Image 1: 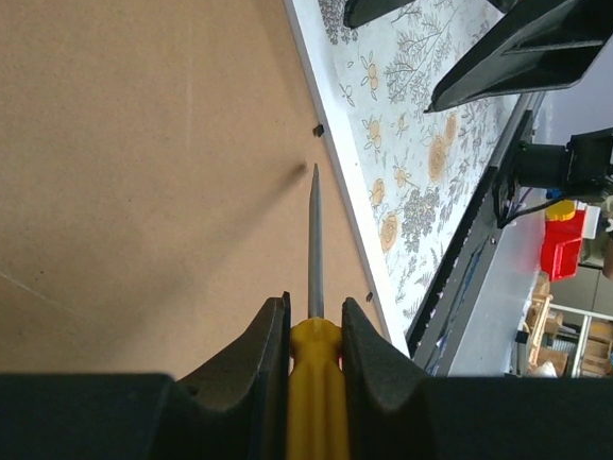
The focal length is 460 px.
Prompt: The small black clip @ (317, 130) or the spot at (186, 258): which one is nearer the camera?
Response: The spot at (186, 258).

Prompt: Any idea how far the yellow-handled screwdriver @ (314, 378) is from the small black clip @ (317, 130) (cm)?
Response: 13.0 cm.

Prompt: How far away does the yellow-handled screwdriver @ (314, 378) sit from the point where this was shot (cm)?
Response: 11.2 cm.

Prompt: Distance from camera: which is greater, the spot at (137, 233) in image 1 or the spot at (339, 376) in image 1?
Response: The spot at (137, 233) in image 1.

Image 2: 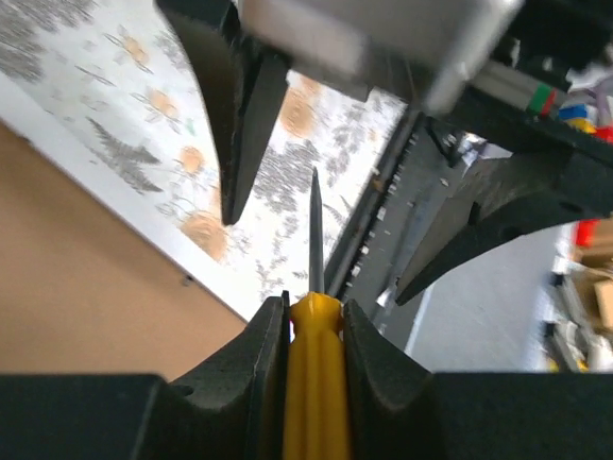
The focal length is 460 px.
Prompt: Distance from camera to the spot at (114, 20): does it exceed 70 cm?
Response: No.

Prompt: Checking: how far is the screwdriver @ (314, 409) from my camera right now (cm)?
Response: 9.4 cm.

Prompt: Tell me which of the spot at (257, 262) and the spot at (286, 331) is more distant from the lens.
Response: The spot at (257, 262).

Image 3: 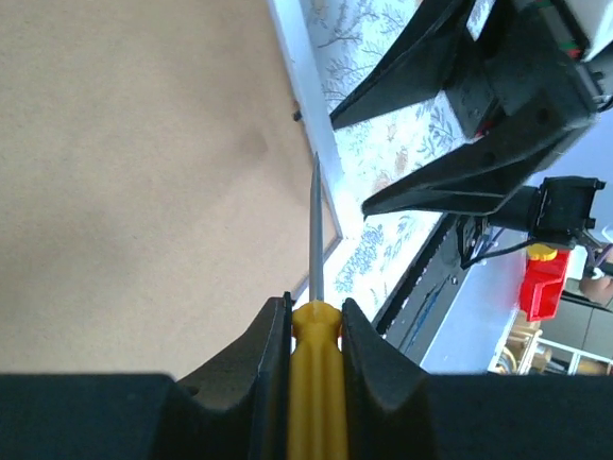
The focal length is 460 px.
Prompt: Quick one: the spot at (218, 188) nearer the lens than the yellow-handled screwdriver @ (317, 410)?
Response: No.

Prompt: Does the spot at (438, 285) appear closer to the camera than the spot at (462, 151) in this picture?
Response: No.

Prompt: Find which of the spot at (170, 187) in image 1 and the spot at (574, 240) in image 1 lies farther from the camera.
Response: The spot at (574, 240) in image 1.

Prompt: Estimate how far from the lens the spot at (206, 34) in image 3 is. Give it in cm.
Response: 18.6 cm.

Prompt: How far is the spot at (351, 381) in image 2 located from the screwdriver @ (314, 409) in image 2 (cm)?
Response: 2.1 cm.

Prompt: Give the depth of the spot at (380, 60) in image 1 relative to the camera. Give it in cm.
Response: 29.8 cm.

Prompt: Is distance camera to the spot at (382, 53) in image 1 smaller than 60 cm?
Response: Yes.

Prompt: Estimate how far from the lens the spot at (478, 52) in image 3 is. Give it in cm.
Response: 24.2 cm.

